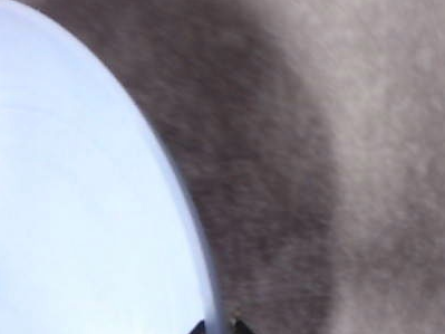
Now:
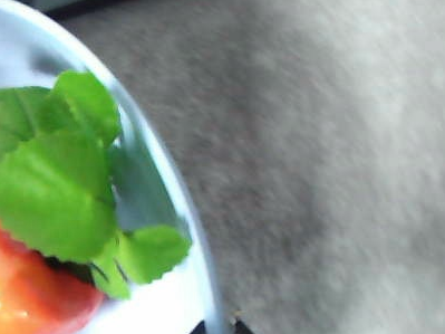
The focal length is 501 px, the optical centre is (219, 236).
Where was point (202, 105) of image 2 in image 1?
[168, 89]
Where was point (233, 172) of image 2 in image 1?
[204, 164]
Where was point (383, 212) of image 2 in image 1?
[364, 210]
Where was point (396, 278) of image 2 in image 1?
[379, 282]
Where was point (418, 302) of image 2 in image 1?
[404, 308]
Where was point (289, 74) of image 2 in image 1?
[260, 53]
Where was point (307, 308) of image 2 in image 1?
[285, 312]
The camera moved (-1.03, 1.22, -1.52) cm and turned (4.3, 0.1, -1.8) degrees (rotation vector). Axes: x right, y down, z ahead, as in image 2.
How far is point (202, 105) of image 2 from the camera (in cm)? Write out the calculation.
Same point in image 1: (168, 89)
Lens distortion: small
Without the rotation = (168, 89) rotated by (-4.3, -0.1, 1.8) degrees = (172, 128)
Parallax in x = 172 − 202 = -30 px
Pixels from centre = 172 − 219 = -47 px
Depth = (focal length × move right − pixels from centre × move ahead) / parallax = (501 × (-1.03) − (-47) × (-1.52)) / (-30) = (-516.03 − 71.44) / (-30) = -587.47 / (-30) = 19.6 cm
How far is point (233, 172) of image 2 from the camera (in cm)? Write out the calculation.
Same point in image 1: (204, 164)
Lens distortion: small
Without the rotation = (204, 164) rotated by (-4.3, -0.1, 1.8) degrees = (205, 202)
Parallax in y = 202 − 172 = 30 px
Pixels from centre = 202 − 236 = -34 px
Depth = (focal length × move down − pixels from centre × move ahead) / parallax = (501 × 1.22 − (-34) × (-1.52)) / 30 = (611.22 − 51.68) / 30 = 559.54 / 30 = 18.7 cm
